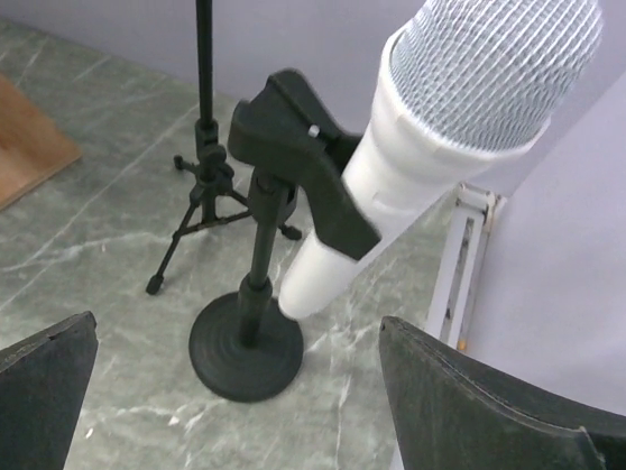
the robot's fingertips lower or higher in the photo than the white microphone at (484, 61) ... lower
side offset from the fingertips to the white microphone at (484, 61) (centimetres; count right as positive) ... +6
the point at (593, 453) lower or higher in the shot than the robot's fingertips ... lower
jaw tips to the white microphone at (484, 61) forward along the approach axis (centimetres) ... 3
